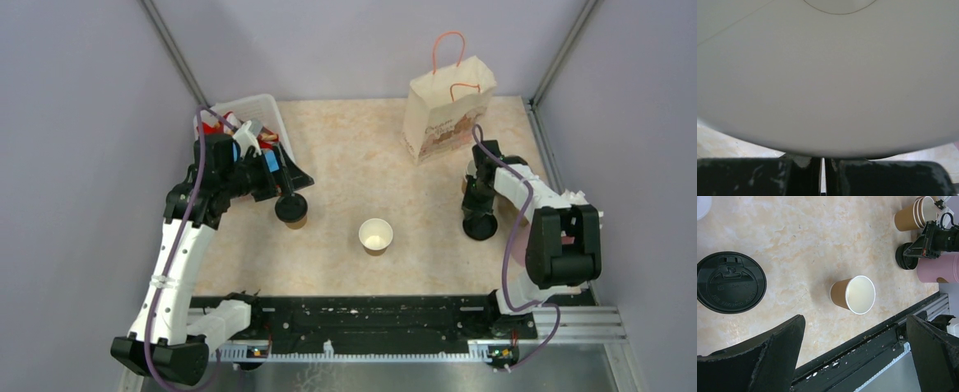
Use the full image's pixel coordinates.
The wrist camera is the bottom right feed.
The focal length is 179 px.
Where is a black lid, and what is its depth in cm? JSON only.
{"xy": [728, 282], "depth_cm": 24.3}
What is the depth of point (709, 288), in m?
0.23
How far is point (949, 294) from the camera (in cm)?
86.8
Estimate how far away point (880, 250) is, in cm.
57.1
